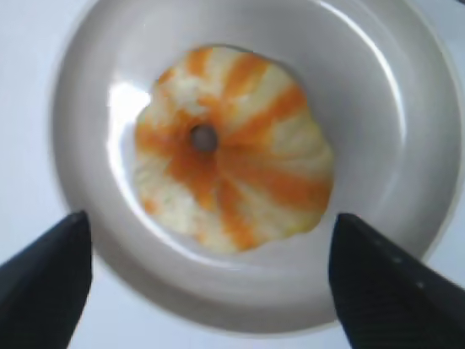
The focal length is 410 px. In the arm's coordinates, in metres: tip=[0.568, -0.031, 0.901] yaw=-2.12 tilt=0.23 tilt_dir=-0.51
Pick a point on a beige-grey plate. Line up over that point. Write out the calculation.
Beige-grey plate: at (306, 7)
Going straight down, the gripper lands at: (207, 165)
Error right in the image ≈ 0.051 m
Error up in the image ≈ 0.087 m
Image right, in the arm's axes = (cos(yaw), sin(yaw)) = (cos(-2.12), sin(-2.12)) = (-0.522, -0.853)
Image up, in the arm's axes = (-sin(yaw), cos(yaw)) = (0.853, -0.522)
Move = error right · image right + error up · image up = 0.051 · (-0.522, -0.853) + 0.087 · (0.853, -0.522) = (0.048, -0.089) m
New position = tip + move = (0.568, -0.031) + (0.048, -0.089) = (0.616, -0.120) m
Length of the move = √(0.048² + (-0.089)²) = 0.101 m
Lined up before the move (within 0.02 m)? 0.101 ≥ 0.02, so no
